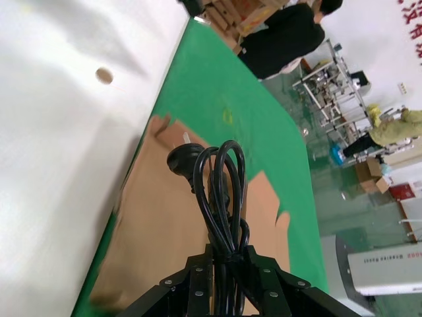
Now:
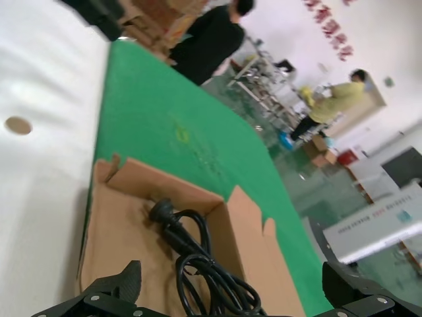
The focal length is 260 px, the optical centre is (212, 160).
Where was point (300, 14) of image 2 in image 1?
[394, 25]
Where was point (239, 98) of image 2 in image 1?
[300, 100]
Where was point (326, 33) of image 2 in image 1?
[419, 52]
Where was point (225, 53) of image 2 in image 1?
[298, 52]
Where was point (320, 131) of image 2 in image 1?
[378, 154]
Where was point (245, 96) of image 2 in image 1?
[308, 99]
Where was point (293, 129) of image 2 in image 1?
[348, 144]
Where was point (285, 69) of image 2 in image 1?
[358, 81]
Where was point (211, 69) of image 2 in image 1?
[280, 65]
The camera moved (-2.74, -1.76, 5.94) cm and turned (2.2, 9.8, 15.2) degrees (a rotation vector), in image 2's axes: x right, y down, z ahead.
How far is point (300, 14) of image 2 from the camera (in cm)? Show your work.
In image 1: (394, 25)
Lens distortion: small
Corrected for the turn = (394, 25) rotated by (-2.2, -9.8, -15.2) degrees = (297, 15)
Disparity in x = 297 - 300 = -3 px, too small to triangulate
Depth by eye: about 458.7 cm
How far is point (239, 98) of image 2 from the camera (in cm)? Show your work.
In image 1: (300, 100)
Lens distortion: small
Corrected for the turn = (300, 100) rotated by (-2.2, -9.8, -15.2) degrees = (236, 98)
Disparity in x = 236 - 239 = -3 px, too small to triangulate
Depth by eye: about 432.6 cm
